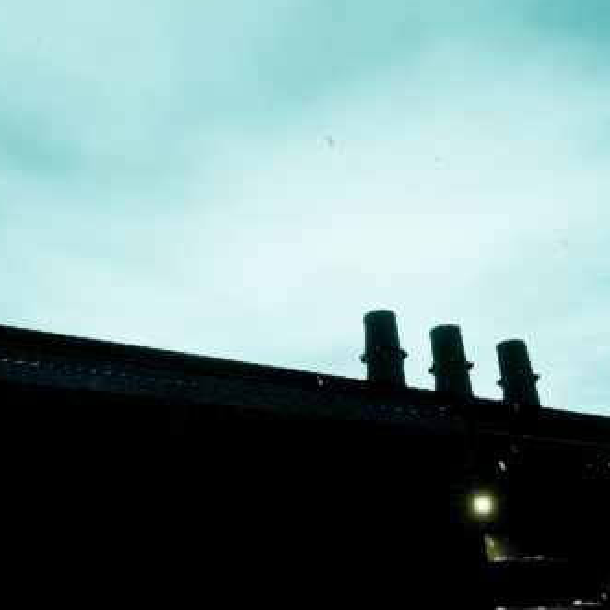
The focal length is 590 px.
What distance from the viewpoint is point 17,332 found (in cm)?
1885

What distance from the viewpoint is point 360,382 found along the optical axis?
83.9 feet

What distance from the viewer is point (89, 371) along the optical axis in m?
3.41

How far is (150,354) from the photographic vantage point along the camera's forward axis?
21.0 m
